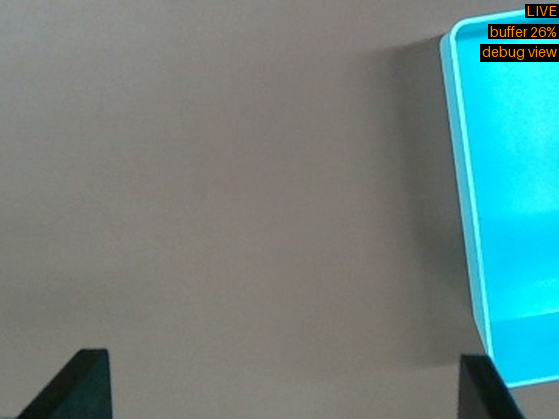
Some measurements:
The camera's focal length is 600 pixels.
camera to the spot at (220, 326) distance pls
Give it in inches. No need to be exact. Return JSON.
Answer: {"estimate_in": 25}
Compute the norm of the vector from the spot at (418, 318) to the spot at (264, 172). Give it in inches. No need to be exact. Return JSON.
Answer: {"estimate_in": 9}
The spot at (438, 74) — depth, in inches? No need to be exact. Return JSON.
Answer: {"estimate_in": 22}
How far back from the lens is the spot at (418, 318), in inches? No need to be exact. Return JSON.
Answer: {"estimate_in": 25}
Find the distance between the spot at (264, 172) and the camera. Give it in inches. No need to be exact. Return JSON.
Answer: {"estimate_in": 23}
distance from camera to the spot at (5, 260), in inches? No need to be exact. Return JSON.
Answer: {"estimate_in": 25}
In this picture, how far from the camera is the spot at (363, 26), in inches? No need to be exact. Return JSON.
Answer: {"estimate_in": 22}
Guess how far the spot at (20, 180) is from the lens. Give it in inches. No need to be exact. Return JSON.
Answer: {"estimate_in": 24}
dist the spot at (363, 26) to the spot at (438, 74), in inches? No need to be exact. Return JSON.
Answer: {"estimate_in": 3}
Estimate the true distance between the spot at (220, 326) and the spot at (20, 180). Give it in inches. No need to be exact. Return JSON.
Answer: {"estimate_in": 10}
